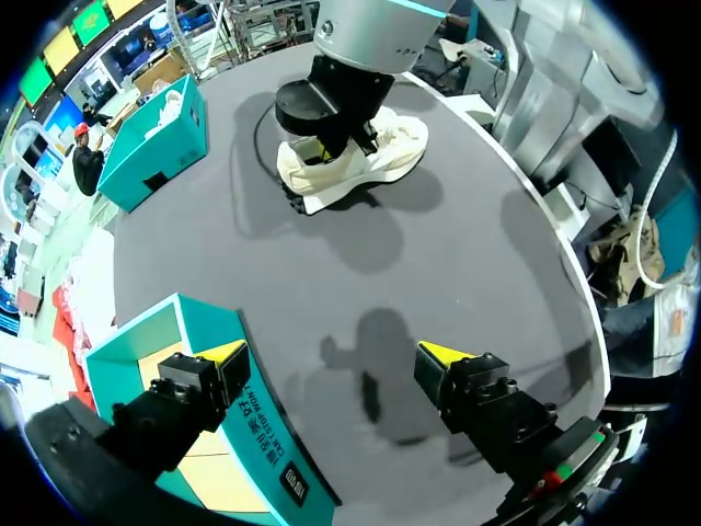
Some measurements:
Input: Not the pixel distance, the real one: how far is the shoe seen at <385, 152> from the surface at <446, 119>, in m? Roughly is fine.
Output: roughly 0.27 m
Input: How far apart are the surface at <216, 163> and the surface at <360, 410> in real space, point to point, in m? Roughly is fine.
Output: roughly 0.56 m
Input: Quick one: depth of the surface at <360, 410>, in m? Roughly is fine.
Output: roughly 0.27 m
Input: Quick one: depth of the shoe seen at <385, 152>, in m? Roughly is fine.
Output: roughly 0.34 m
Input: Distance from camera: which is greater, the surface at <446, 119> or the surface at <228, 294>?
Output: the surface at <446, 119>
